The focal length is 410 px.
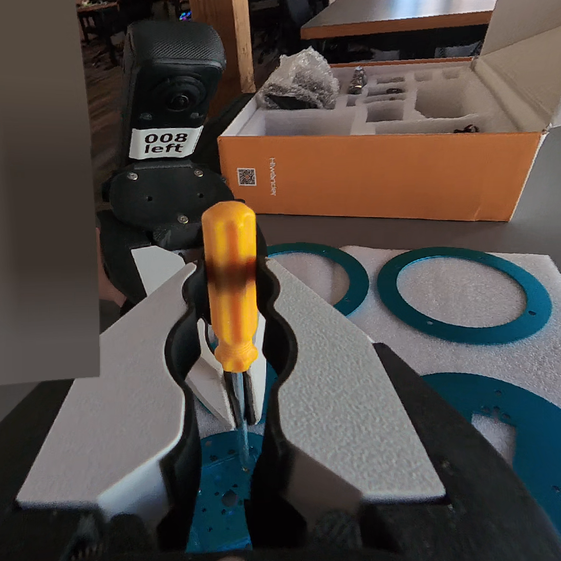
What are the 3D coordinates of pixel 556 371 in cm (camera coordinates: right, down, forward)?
(16.6, 5.7, 26.9)

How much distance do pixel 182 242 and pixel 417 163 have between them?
0.852 feet

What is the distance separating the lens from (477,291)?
335 millimetres

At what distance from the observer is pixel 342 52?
57.43 inches

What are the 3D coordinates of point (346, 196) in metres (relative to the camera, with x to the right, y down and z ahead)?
(0.063, -0.084, 0.433)

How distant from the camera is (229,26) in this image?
2.443m

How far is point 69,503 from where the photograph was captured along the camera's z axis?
58 millimetres

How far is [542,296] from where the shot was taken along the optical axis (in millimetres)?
325

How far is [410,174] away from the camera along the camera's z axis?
1.336ft

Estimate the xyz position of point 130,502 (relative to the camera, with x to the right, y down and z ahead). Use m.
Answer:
(-0.024, 0.035, 0.062)

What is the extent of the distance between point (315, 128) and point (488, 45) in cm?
28.9

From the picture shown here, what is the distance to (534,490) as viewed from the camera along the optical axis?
0.209 m

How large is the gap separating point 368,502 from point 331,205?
39.5 cm

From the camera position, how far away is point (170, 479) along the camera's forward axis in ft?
0.221

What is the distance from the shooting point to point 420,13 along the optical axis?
1383 millimetres
